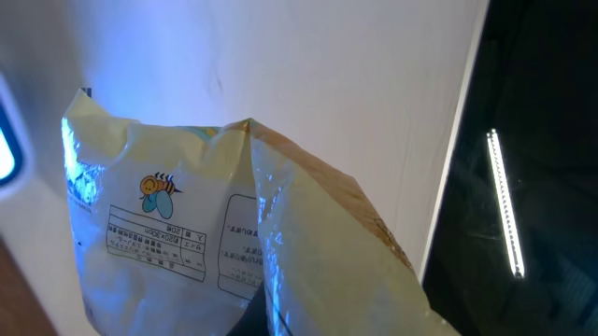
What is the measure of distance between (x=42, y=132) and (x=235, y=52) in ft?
0.502

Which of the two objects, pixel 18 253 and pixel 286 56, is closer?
pixel 286 56

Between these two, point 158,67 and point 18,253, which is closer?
point 158,67

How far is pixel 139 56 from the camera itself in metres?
0.200

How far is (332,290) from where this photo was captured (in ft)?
0.216

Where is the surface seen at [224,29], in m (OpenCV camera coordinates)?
(-0.046, -0.088, 0.194)

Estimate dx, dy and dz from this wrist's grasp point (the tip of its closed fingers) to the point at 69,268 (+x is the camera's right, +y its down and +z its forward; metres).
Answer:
(-0.212, 0.060, 0.186)

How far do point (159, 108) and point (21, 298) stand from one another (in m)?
0.232

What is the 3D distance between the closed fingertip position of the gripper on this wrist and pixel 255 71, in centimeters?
15.1

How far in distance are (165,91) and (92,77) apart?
0.162ft

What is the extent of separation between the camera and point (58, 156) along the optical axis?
231 millimetres

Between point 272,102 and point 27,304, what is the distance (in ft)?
0.990

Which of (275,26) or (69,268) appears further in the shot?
(69,268)

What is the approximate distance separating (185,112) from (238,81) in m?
0.045

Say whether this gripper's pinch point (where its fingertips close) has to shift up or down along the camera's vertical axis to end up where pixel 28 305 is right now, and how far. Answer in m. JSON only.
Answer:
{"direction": "down", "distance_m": 0.096}

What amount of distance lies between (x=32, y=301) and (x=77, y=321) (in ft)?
0.157

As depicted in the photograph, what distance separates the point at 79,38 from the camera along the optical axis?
195 mm

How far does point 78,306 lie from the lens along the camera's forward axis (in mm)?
305

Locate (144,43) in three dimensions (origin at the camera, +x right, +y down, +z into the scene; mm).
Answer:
(-99, -81, 197)

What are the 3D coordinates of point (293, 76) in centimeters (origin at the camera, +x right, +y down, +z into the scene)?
(-0.2, -6.2, 20.6)

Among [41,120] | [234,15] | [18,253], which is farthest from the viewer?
[18,253]

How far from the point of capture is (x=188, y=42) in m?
0.197

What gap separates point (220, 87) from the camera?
0.210m

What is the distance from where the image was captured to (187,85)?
0.684ft

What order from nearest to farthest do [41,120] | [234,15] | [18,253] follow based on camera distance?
[234,15] → [41,120] → [18,253]

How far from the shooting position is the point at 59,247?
0.886 feet
